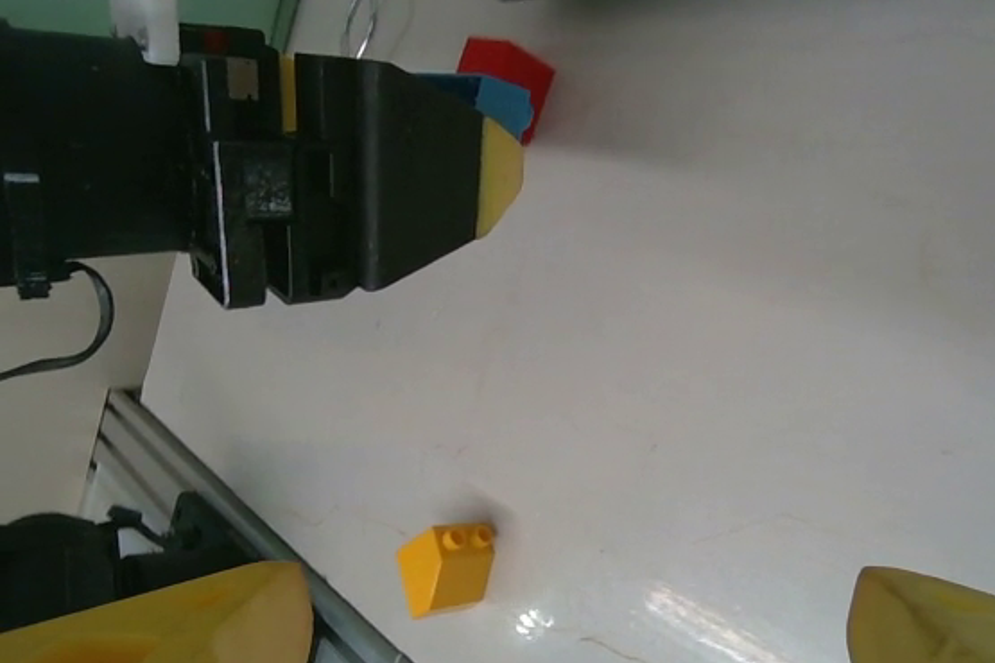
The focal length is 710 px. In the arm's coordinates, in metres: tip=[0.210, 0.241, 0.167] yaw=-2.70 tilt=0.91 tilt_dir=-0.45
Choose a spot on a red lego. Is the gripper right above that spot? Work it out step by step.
Red lego: pixel (499, 60)
Where the gripper would land: (899, 536)
Error right in the picture: about -0.144 m
Error up in the picture: about 0.202 m
Picture right, in the arm's axes = (cos(yaw), sin(yaw)) = (cos(-2.70), sin(-2.70)) = (-0.904, -0.427)
Picture up, in the arm's axes = (-sin(yaw), cos(yaw)) = (0.427, -0.904)
Move = error right * picture right + error up * picture up = -0.144 * (-0.904, -0.427) + 0.202 * (0.427, -0.904) = (0.216, -0.121) m
New position = tip + move = (0.210, 0.241) + (0.216, -0.121) = (0.426, 0.120) m
Length of the move = sqrt(0.216^2 + (-0.121)^2) = 0.248 m
Lined up (within 0.02 m)? 0.248 >= 0.02, so no
